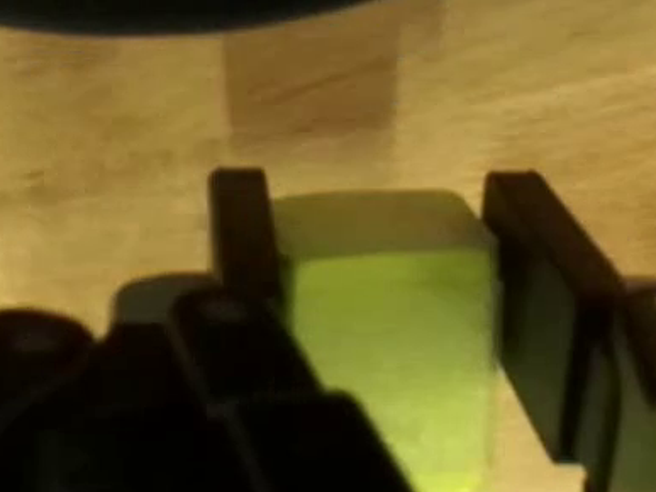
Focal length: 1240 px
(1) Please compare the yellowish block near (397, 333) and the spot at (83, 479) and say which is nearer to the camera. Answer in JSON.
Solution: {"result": "spot at (83, 479)"}
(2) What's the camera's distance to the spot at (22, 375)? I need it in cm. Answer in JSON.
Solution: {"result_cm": 11.2}
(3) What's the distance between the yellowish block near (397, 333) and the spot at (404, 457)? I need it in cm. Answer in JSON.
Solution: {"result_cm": 1.9}
